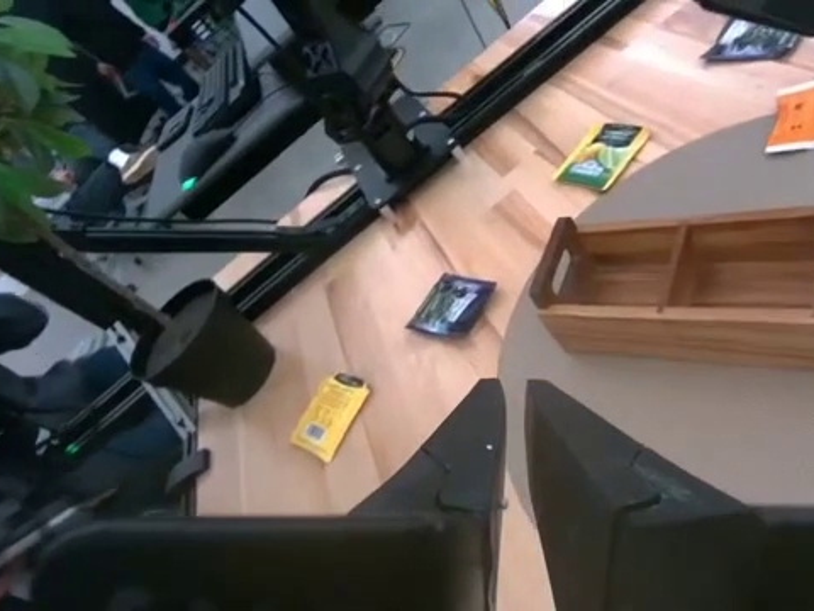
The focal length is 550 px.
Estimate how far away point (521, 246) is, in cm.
48.8
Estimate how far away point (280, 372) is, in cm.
57.6
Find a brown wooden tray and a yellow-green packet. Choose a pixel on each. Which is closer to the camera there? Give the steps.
Brown wooden tray: at (691, 289), depth ≈ 34.6 cm
Yellow-green packet: at (592, 168), depth ≈ 49.4 cm
Compare the depths: 34.6 < 49.4
Closer to the camera: brown wooden tray
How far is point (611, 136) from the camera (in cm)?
50.6
